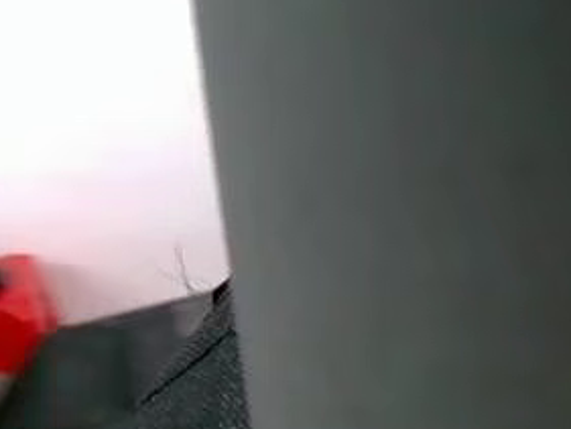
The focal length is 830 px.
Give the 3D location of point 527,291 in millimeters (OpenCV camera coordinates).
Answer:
(15, 5, 49)

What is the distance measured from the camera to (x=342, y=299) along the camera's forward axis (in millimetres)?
55

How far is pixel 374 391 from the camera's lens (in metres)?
0.057

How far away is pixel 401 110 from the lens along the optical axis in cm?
4.6

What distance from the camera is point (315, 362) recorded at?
5.9cm

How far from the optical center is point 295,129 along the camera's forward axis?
0.051 meters

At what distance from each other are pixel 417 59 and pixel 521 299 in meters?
0.016

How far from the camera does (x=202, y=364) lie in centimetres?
7.7

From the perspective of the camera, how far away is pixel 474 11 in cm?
4.2

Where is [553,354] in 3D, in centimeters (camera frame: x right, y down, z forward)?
(1.7, 0.9, 5.0)

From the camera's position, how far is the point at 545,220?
0.150 ft

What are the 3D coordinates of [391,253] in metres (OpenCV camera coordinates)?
(0.007, 0.002, 0.051)

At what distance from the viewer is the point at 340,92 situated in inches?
1.89
